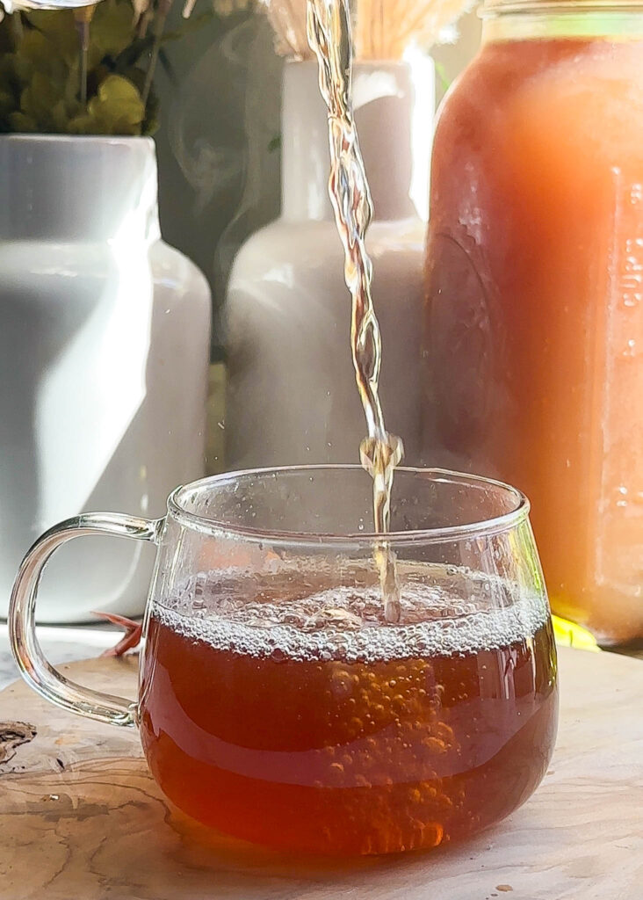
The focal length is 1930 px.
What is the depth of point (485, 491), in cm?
44.9
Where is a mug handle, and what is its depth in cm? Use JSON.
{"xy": [27, 616], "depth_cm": 44.3}
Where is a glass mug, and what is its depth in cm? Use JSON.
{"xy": [329, 655], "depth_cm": 39.4}
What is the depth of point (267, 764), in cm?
39.4
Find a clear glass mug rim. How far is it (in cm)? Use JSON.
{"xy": [348, 536], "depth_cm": 39.7}
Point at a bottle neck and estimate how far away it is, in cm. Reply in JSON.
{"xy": [379, 135], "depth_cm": 63.4}
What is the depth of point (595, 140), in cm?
56.2
